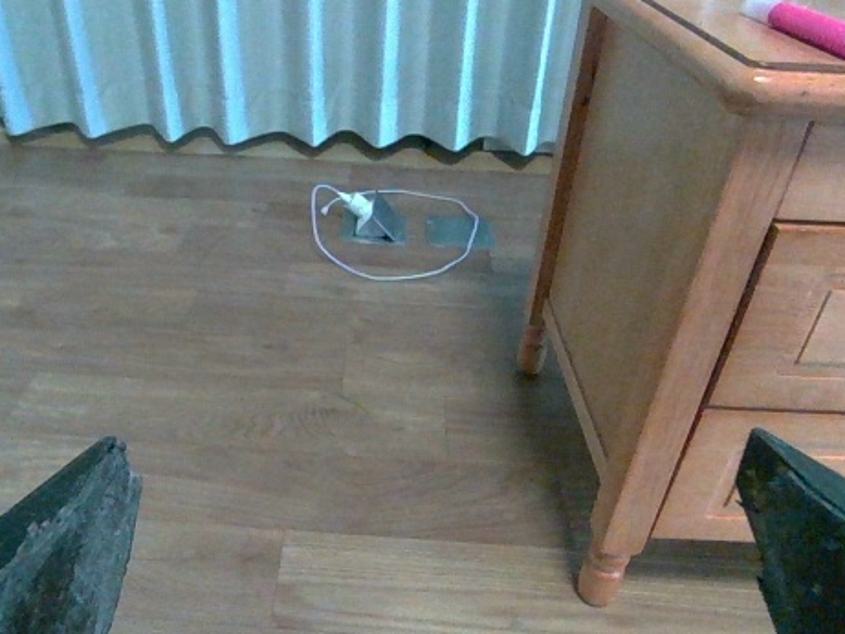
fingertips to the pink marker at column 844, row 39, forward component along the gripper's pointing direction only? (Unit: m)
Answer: 0.350 metres
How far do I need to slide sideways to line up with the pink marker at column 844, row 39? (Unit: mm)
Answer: 263 millimetres to the right
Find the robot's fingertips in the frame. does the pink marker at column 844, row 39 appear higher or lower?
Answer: higher
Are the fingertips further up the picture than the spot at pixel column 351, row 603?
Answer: yes
